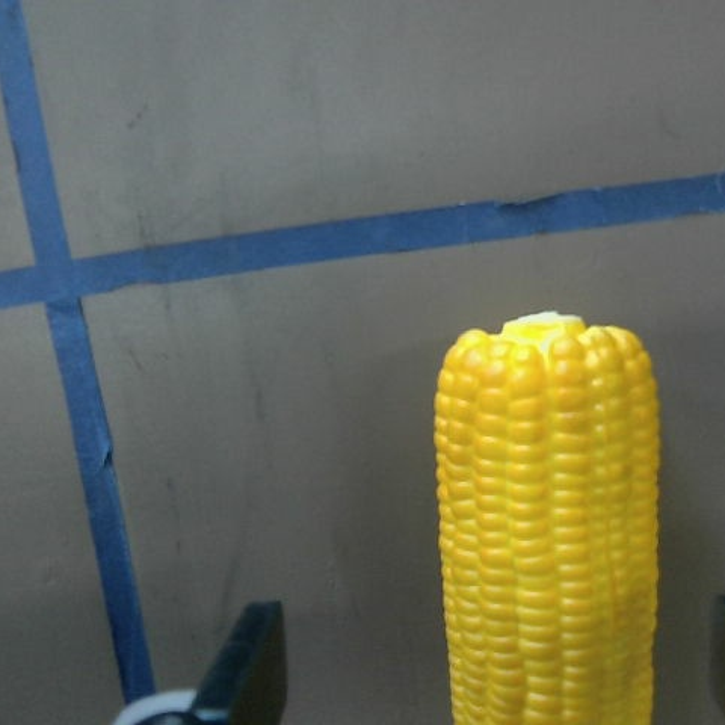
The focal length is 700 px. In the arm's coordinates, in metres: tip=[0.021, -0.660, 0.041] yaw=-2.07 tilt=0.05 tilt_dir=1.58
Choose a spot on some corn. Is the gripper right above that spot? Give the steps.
Corn: pixel (546, 422)
Where the gripper would land: (491, 615)
Offset right in the image ≈ 0.010 m
Offset up in the image ≈ 0.048 m
Image right, in the arm's axes = (cos(yaw), sin(yaw)) = (cos(-2.07), sin(-2.07)) = (-0.479, -0.878)
Image up, in the arm's axes = (-sin(yaw), cos(yaw)) = (0.878, -0.479)
Move = offset right × image right + offset up × image up = 0.010 × (-0.479, -0.878) + 0.048 × (0.878, -0.479) = (0.037, -0.032) m
New position = tip + move = (0.021, -0.660) + (0.037, -0.032) = (0.058, -0.692) m
Distance to move = √(0.037² + (-0.032)²) = 0.049 m
Lined up (within 0.02 m)? 0.049 ≥ 0.02, so no
